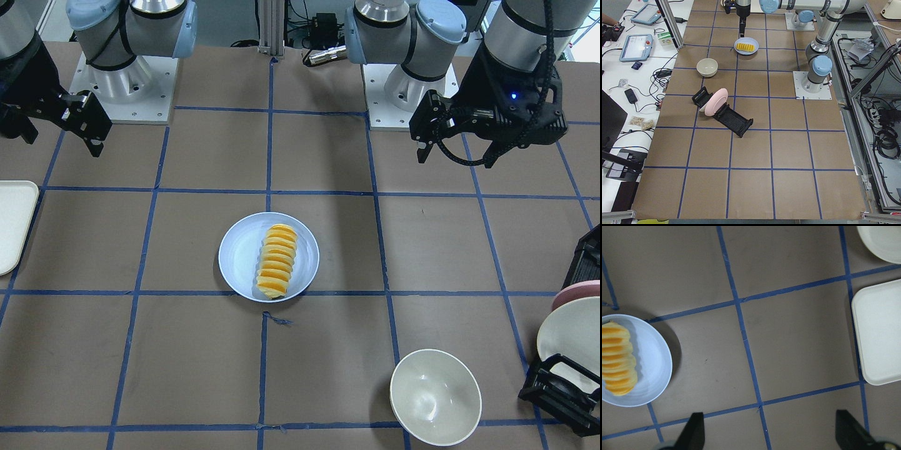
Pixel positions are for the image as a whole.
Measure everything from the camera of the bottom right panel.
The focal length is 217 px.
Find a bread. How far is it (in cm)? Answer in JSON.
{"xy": [618, 358], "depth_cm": 43.1}
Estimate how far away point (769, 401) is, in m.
0.502
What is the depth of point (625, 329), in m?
0.440
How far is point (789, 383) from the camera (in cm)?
49.5
